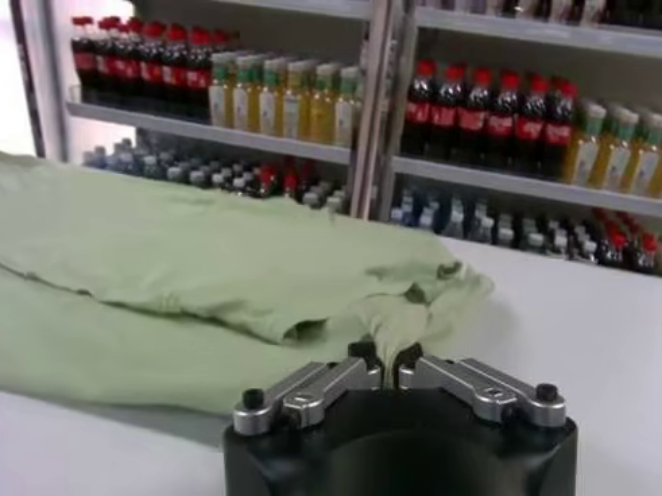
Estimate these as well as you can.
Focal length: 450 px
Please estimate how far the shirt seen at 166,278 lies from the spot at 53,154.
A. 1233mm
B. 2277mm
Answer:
B.
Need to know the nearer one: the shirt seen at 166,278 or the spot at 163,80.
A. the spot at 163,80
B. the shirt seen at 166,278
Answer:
B.
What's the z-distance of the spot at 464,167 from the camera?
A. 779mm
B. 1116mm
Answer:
B.
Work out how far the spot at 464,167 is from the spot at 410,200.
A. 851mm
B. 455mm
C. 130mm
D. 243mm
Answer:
D.
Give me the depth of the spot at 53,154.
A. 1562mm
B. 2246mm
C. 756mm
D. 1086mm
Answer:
B.
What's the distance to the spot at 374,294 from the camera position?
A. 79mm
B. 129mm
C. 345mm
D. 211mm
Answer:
C.
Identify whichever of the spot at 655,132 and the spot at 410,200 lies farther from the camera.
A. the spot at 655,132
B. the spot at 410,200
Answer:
B.
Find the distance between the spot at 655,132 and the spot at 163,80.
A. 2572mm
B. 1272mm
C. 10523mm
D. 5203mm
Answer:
B.
